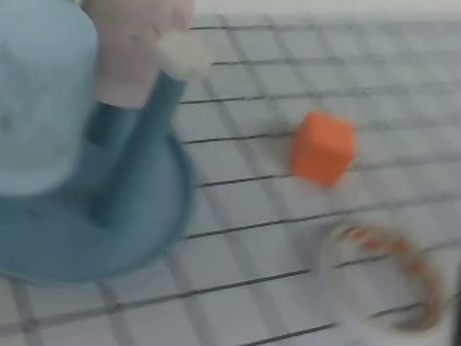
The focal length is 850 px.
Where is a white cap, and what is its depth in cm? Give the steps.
Location: (185, 55)
Edges: (160, 56), (212, 56)
Size in the image = 212 - 160 = 52 px
True size ≈ 2.8 cm
Distance = focal length * true size / size in the image = 850 * 2.8 / 52 = 45.8 cm
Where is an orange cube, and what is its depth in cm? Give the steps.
Location: (322, 147)
Edges: (311, 181), (335, 117)
Size in the image = sqrt((335 - 311)^2 + (181 - 117)^2) = 68 px
True size ≈ 5.1 cm
Distance = focal length * true size / size in the image = 850 * 5.1 / 68 = 63.8 cm
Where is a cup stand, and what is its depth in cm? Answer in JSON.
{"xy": [69, 238], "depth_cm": 52.2}
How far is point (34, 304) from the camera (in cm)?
48.9
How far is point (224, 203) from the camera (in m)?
0.569
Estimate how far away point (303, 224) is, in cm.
58.6
